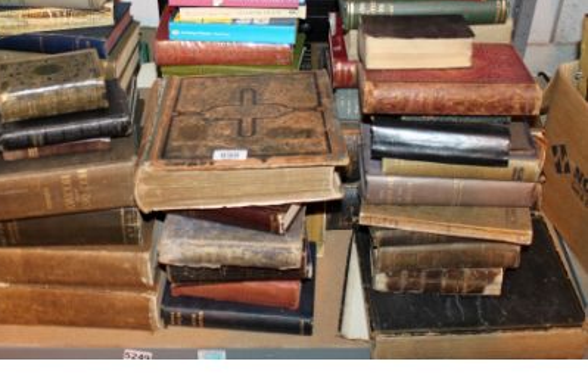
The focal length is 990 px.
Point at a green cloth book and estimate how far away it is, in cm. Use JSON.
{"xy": [420, 3], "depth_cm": 136.9}
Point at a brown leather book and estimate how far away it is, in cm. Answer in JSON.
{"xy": [239, 142], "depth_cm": 129.5}
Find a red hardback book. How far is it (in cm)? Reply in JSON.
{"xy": [454, 87], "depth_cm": 127.3}
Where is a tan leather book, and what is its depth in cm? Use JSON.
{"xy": [58, 263], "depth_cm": 134.1}
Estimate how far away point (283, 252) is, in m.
1.29
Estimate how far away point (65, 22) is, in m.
1.54
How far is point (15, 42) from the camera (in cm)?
155.4
